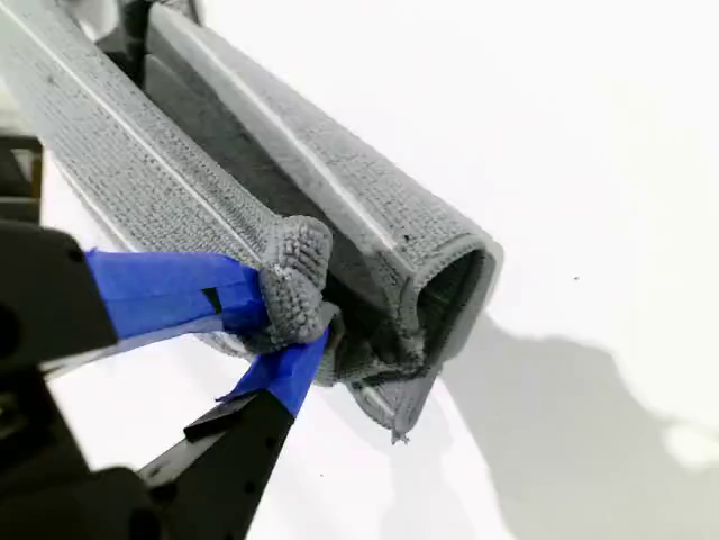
pixel x=440, y=483 observed depth: 19.3 cm
pixel x=172, y=349 observed depth: 34.6 cm
pixel x=446, y=514 observed depth: 19.2 cm
